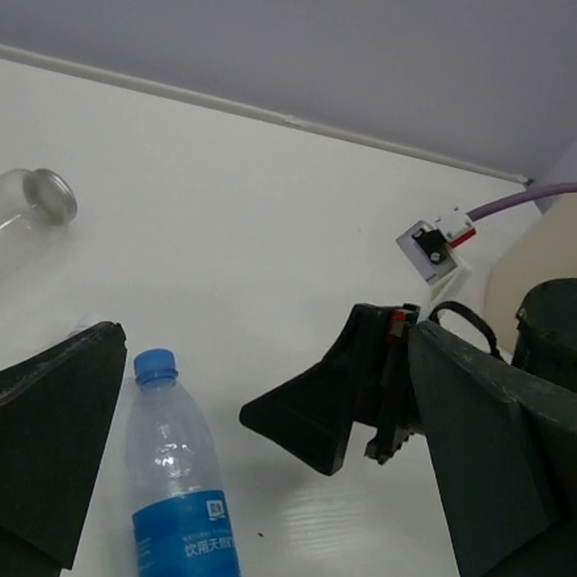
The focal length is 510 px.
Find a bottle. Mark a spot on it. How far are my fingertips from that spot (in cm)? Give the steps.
Where the fingertips would meet: at (266, 329), depth ≈ 14.9 cm
Bottle: at (176, 498), depth ≈ 33.1 cm
Ahead = object depth − fingertip depth = 33.1 − 14.9 = 18.2 cm
Right of the fingertips ≈ -6.6 cm
Down from the fingertips ≈ 13.0 cm
Total distance = √(ahead² + right² + down²) = √(18.2² + (-6.6)² + 13.0²) = 23.3 cm
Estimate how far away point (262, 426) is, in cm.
33.0
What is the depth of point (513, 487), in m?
0.08
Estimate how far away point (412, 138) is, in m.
0.89
